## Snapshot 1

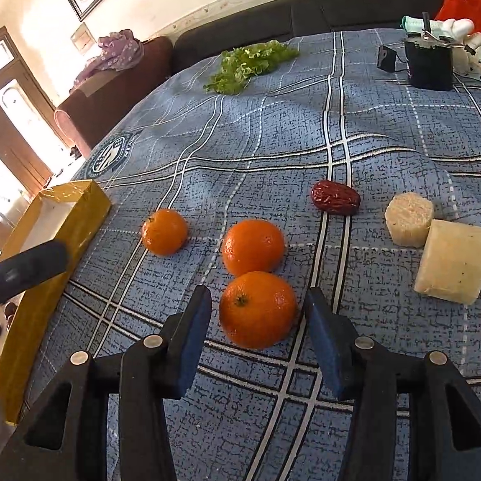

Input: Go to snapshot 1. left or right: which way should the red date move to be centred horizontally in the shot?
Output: Left.
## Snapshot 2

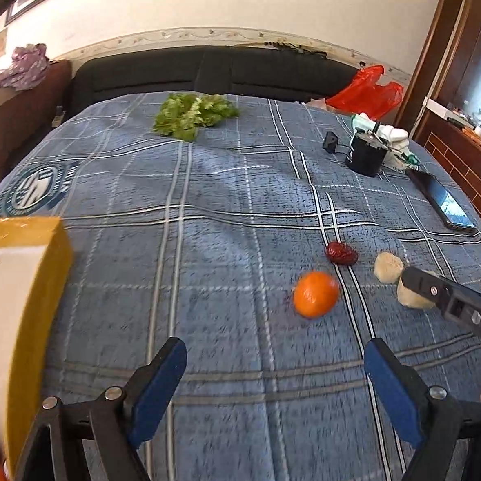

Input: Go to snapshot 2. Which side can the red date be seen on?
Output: Right.
